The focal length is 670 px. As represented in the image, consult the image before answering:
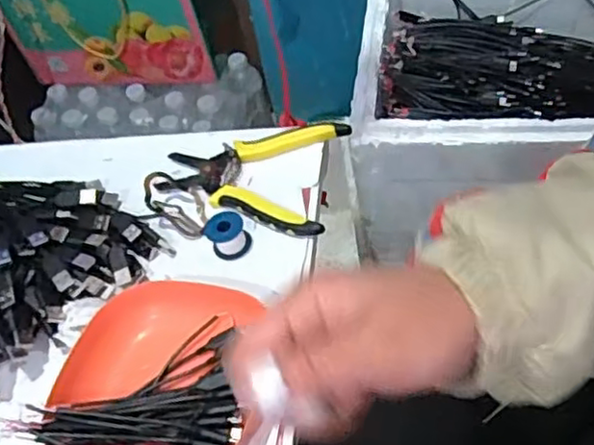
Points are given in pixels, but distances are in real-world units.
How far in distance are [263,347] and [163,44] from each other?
2.918 ft

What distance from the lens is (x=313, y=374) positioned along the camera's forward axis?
10.33 inches

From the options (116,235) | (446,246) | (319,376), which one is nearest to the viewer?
(319,376)

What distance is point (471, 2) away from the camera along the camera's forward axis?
2.628 feet

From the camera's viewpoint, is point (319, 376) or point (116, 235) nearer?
point (319, 376)

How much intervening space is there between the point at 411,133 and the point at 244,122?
55.0 cm

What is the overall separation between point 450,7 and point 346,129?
11.69 inches

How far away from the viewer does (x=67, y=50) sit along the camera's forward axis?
1129 millimetres

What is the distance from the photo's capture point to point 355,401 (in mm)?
266

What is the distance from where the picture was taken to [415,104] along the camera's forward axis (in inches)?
25.20

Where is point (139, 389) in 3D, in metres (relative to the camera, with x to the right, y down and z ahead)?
(-0.105, 0.114, 0.469)

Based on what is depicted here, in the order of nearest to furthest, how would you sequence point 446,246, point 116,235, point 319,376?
point 319,376, point 446,246, point 116,235

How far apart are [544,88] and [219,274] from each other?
363 mm

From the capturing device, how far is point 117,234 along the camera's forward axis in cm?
54.8

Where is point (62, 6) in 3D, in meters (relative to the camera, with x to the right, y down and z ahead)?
(-0.347, -0.326, 1.046)

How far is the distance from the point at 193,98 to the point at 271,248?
653mm

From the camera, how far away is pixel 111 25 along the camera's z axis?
1067 millimetres

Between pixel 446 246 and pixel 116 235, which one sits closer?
pixel 446 246

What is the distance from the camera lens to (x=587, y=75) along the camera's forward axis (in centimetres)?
63.6

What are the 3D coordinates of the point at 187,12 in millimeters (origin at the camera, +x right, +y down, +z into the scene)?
(-160, -317, 1023)

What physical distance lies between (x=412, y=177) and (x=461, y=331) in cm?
37.8

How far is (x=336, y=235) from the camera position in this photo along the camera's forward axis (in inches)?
44.37
